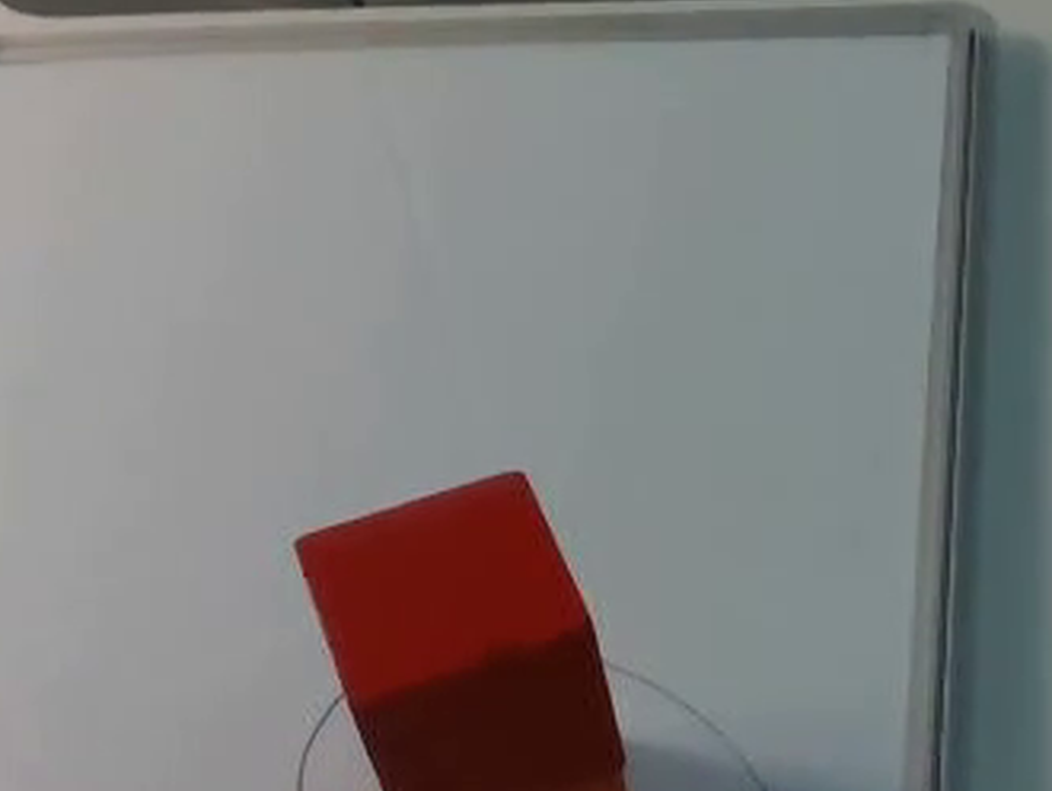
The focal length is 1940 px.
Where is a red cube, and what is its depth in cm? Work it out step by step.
Position in the image: (447, 598)
Edges: (366, 745), (601, 663)
Span in the image = sqrt((601 - 366)**2 + (745 - 663)**2) = 249 px
True span ~ 4.9 cm
Distance = focal length * true span / span in the image = 1940 * 4.9 / 249 = 38.2 cm
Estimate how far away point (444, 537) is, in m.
0.401
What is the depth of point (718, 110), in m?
0.670
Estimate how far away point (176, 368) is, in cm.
60.4
